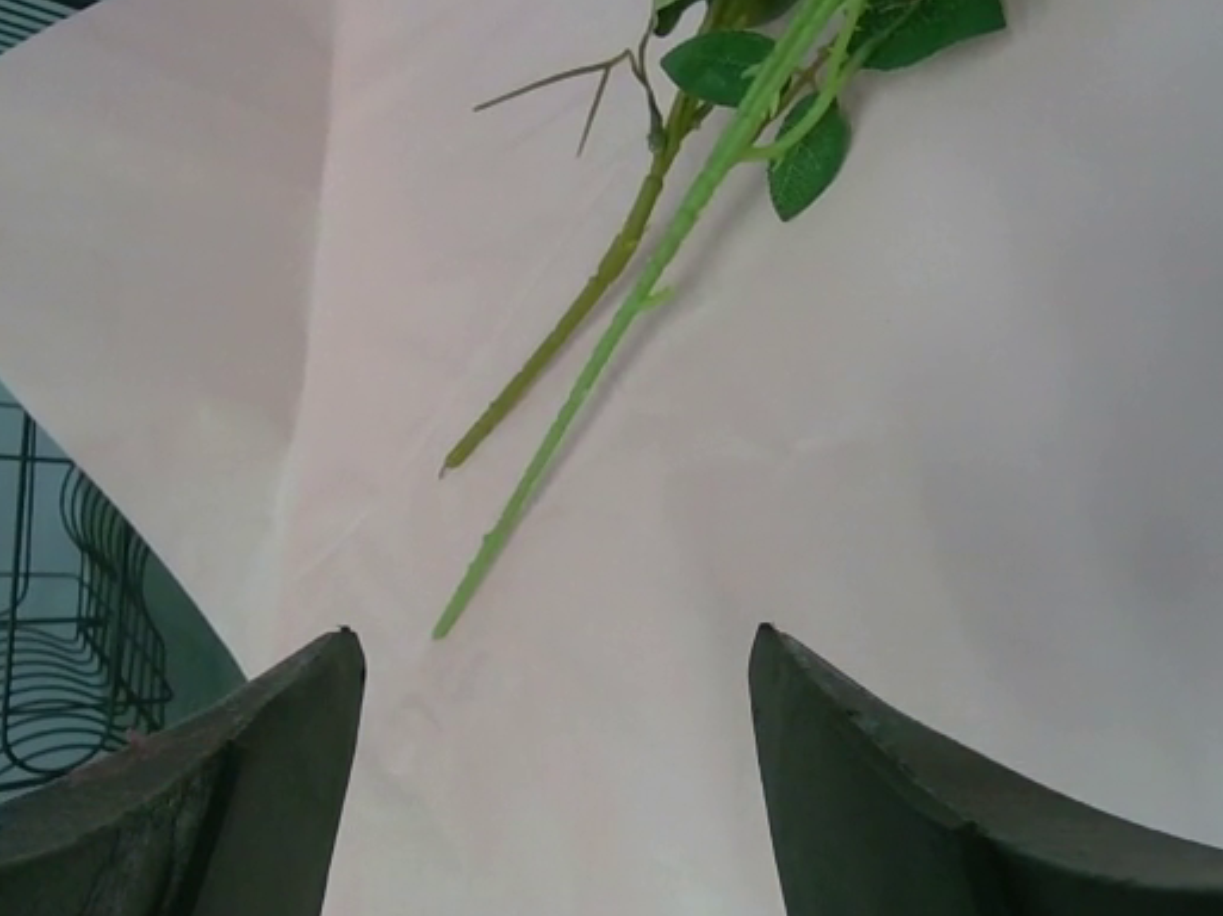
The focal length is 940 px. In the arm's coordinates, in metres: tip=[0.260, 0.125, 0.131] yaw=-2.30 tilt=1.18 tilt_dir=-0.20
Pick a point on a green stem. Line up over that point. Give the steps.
Green stem: pixel (756, 108)
Going straight down, the gripper lands at: (935, 623)
Gap right in the picture ~ -0.026 m
Gap up in the picture ~ 0.125 m
Picture right, in the arm's axes = (cos(yaw), sin(yaw)) = (cos(-2.30), sin(-2.30)) = (-0.666, -0.746)
Picture up, in the arm's axes = (-sin(yaw), cos(yaw)) = (0.746, -0.666)
Move = gap right * picture right + gap up * picture up = -0.026 * (-0.666, -0.746) + 0.125 * (0.746, -0.666) = (0.111, -0.064) m
New position = tip + move = (0.260, 0.125) + (0.111, -0.064) = (0.371, 0.061) m
Length of the move = sqrt(0.111**2 + (-0.064)**2) = 0.128 m
Lined up before moving (within 0.02 m)? 0.128 >= 0.02, so no
